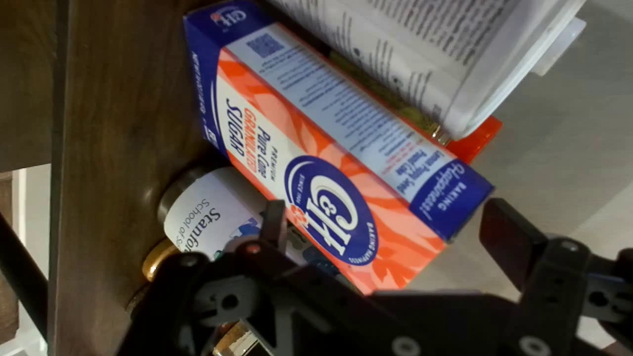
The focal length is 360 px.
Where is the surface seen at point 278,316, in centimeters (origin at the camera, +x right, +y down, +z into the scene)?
(-1.1, 3.7, 9.6)

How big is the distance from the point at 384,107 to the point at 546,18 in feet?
0.228

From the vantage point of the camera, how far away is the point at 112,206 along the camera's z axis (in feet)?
0.792

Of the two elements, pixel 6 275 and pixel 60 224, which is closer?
pixel 60 224

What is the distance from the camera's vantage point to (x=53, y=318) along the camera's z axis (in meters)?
0.278

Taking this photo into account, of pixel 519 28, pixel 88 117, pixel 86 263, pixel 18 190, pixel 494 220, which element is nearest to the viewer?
pixel 519 28

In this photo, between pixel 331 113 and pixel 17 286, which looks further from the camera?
pixel 17 286

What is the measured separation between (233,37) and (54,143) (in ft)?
0.356

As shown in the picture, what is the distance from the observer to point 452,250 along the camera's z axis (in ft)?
1.683

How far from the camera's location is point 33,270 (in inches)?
16.57

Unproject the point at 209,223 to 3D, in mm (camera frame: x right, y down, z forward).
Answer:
(-77, 31, 254)

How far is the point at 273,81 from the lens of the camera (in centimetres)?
16.8

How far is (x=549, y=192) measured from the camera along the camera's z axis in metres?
0.435

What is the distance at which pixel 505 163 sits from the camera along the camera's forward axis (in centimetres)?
45.3

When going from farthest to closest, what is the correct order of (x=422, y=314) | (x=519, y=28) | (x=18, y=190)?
1. (x=18, y=190)
2. (x=519, y=28)
3. (x=422, y=314)

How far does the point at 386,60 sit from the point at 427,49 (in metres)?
0.021

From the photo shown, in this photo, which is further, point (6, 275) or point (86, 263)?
point (6, 275)

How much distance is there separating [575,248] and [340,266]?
0.396ft

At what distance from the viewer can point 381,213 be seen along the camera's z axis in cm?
15.2

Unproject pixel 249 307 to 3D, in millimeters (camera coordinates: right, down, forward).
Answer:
(-22, 42, 117)

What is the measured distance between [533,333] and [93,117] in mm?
207

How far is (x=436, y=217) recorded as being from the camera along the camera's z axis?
0.138 meters
